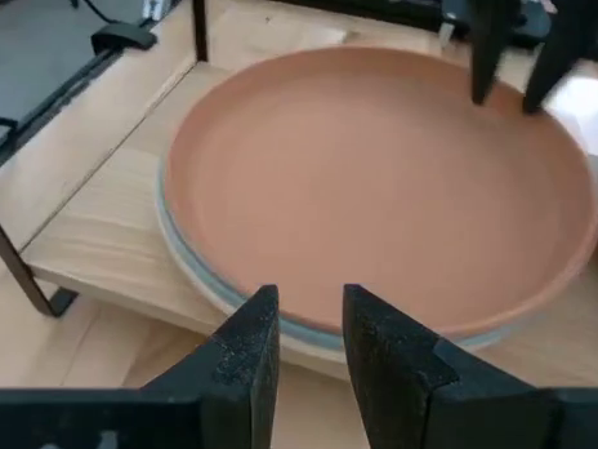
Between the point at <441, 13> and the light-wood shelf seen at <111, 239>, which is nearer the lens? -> Checking the light-wood shelf seen at <111, 239> against the point at <441, 13>, the one with less depth is the light-wood shelf seen at <111, 239>.
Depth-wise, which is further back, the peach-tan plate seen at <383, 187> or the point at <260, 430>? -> Of the peach-tan plate seen at <383, 187> and the point at <260, 430>, the one with the larger depth is the peach-tan plate seen at <383, 187>.
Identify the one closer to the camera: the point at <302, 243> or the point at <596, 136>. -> Between the point at <302, 243> and the point at <596, 136>, the one that comes first in depth is the point at <302, 243>.
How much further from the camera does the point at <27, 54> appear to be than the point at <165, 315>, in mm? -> The additional distance from the camera to the point at <27, 54>, beyond the point at <165, 315>, is 1770 millimeters.
